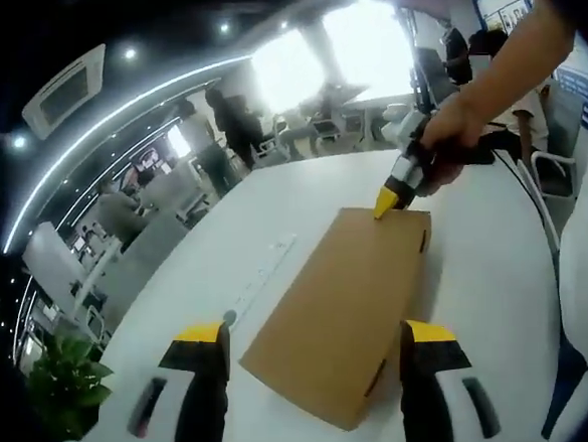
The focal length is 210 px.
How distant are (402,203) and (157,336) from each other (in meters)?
0.69

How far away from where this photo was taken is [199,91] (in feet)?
13.32

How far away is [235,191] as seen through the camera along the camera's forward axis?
40.77 inches

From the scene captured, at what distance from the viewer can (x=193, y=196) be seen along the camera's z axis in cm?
224.0

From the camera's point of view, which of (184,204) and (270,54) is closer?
(184,204)

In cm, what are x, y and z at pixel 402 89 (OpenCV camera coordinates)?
(117.2, -150.7, 181.6)

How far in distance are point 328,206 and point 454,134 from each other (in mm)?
396

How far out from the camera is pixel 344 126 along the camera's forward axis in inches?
95.52

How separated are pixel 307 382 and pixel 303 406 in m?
0.03

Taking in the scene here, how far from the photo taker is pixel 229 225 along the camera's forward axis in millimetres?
765

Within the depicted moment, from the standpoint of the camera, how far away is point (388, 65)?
120.63 inches

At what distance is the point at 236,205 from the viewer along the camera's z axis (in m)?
0.88

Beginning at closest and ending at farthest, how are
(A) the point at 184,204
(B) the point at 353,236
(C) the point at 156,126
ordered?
(B) the point at 353,236
(A) the point at 184,204
(C) the point at 156,126

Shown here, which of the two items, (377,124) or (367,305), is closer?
(367,305)

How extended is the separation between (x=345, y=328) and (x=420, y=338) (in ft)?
0.47

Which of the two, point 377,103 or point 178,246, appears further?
point 377,103

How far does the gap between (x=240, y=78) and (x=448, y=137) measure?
18.217ft

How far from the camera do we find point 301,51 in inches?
144.00

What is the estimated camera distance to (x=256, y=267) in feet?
1.67

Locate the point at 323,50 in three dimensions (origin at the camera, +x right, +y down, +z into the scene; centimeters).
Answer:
(53.8, -373.6, 351.2)

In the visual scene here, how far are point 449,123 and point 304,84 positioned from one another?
4929mm

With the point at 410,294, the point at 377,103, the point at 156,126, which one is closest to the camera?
the point at 410,294

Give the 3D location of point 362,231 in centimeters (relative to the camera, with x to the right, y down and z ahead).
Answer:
(10.4, 1.5, 31.3)
